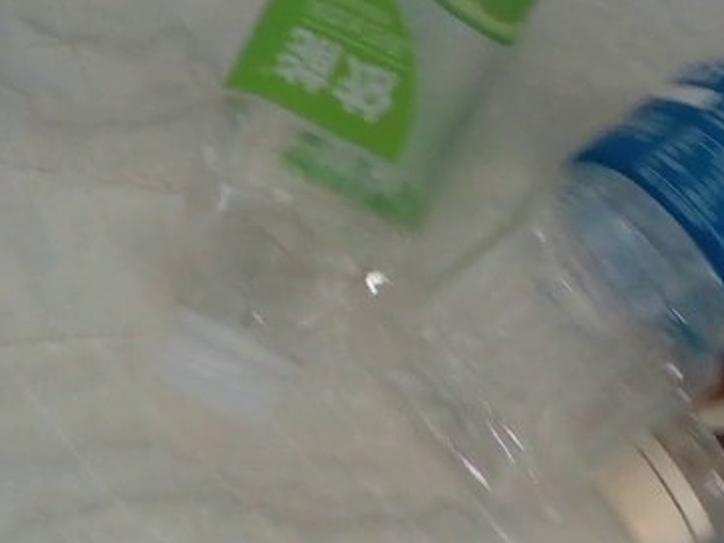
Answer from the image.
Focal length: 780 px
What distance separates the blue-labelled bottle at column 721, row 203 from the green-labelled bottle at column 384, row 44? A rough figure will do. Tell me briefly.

Roughly 8 cm in a straight line.

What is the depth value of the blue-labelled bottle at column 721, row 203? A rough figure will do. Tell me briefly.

About 16 cm from the camera.

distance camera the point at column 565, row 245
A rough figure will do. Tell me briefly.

About 17 cm.

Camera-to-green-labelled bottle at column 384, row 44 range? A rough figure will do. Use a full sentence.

The camera is 17 cm from the green-labelled bottle at column 384, row 44.

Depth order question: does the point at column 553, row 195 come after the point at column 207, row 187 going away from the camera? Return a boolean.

False

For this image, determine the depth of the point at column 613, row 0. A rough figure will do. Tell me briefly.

It's about 23 cm away.

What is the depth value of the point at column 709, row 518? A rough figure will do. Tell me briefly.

18 cm or so.

